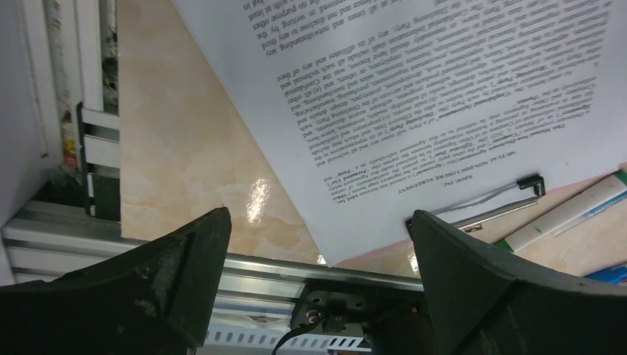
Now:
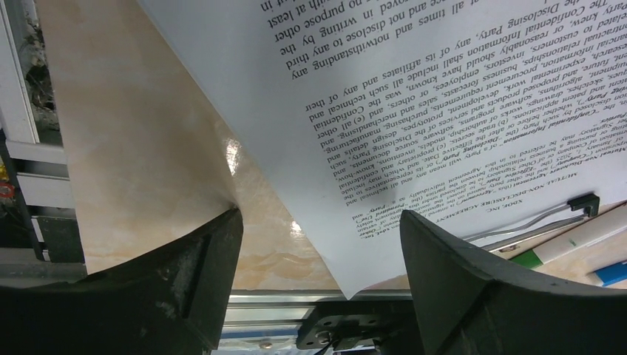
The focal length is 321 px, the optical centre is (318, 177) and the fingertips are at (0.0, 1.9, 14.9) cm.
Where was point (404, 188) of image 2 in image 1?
[363, 154]
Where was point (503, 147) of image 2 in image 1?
[439, 122]
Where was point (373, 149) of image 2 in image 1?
[332, 116]
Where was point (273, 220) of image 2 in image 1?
[262, 181]
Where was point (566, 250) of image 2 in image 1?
[534, 237]
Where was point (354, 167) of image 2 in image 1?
[319, 130]
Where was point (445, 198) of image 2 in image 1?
[401, 168]
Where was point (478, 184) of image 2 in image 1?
[428, 157]
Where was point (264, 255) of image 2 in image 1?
[257, 217]
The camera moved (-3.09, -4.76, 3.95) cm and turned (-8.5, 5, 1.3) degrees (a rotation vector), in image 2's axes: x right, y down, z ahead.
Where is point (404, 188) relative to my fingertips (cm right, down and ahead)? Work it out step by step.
Match in image 1: (363, 154)
Lens distortion: small
Without the rotation = (363, 154) rotated by (8.5, -5, -1.3) degrees = (334, 105)
Disparity in y = 105 − 188 = -83 px
Pixels from centre = 105 − 177 = -72 px
Depth = (focal length × move down − pixels from centre × move ahead) ÷ disparity = (321 × (-4.76) − (-72) × 3.95) ÷ (-83) = (-1527.96 − (-284.4)) ÷ (-83) = -1243.56 ÷ (-83) = 15.0 cm
Right of the camera = (x − centre x) × depth ÷ focal length = (404 − 318) × 15.0 ÷ 321 = 4.0 cm
Down from the camera = (y − centre y) × depth ÷ focal length = (188 − 177) × 15.0 ÷ 321 = 0.5 cm
Offset = (right, down, depth) − fingertips = (4.0, 0.5, 15.0) − (0.0, 1.9, 14.9) = (4.0, -1.4, 0.1) cm
Between the fingers? maybe
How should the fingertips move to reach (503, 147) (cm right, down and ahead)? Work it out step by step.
Match in image 1: (439, 122)
Lens distortion: small
Without the rotation = (439, 122) rotated by (8.5, -5, -1.3) degrees = (410, 71)
Disparity in x = 410 − 503 = -93 px
Pixels from centre = 410 − 318 = 92 px
Depth = (focal length × move right − pixels from centre × move ahead) ÷ disparity = (321 × (-3.09) − 92 × 3.95) ÷ (-93) = (-991.89 − 363.4) ÷ (-93) = -1355.29 ÷ (-93) = 14.6 cm
Right of the camera = (x − centre x) × depth ÷ focal length = (503 − 318) × 14.6 ÷ 321 = 8.4 cm
Down from the camera = (y − centre y) × depth ÷ focal length = (147 − 177) × 14.6 ÷ 321 = -1.4 cm
Offset = (right, down, depth) − fingertips = (8.4, -1.4, 14.6) − (0.0, 1.9, 14.9) = (8.4, -3.3, -0.3) cm
Between the fingers? no
